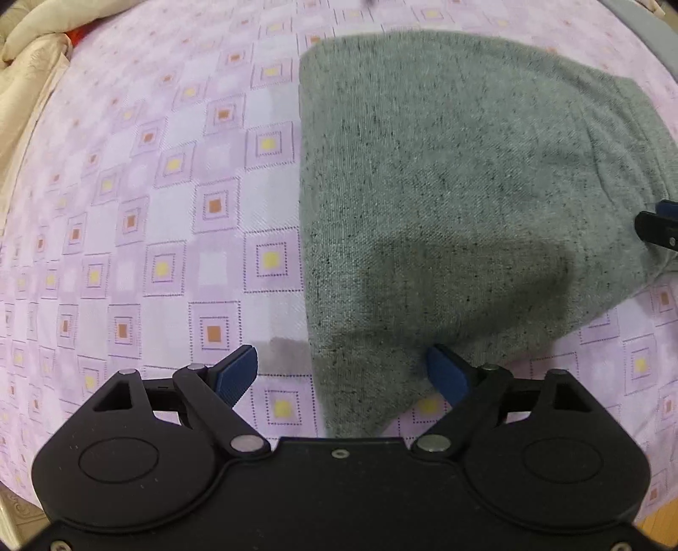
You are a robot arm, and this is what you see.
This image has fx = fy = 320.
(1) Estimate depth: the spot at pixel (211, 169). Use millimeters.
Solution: 191 millimeters.
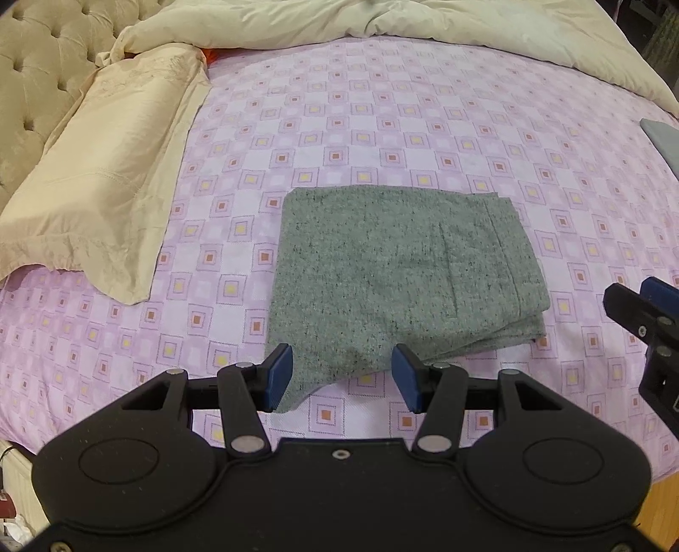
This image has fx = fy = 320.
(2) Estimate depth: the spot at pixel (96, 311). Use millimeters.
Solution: 335 millimeters.
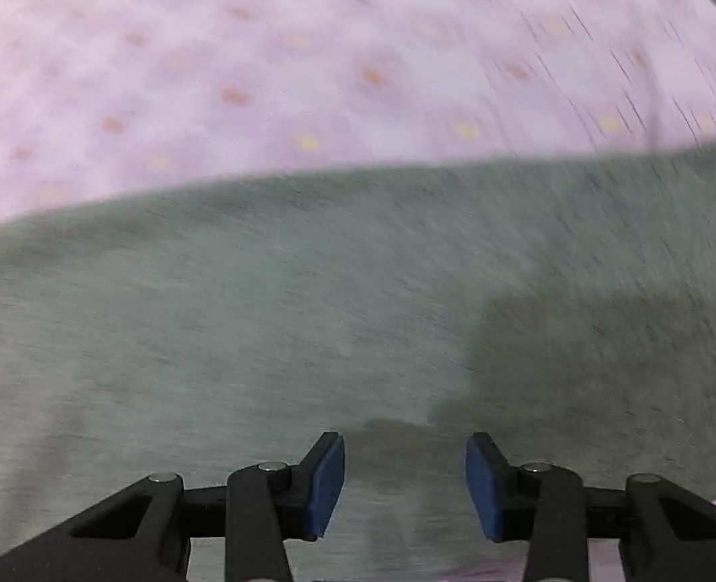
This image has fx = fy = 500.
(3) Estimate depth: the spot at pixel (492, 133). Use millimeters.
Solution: 254 millimeters.
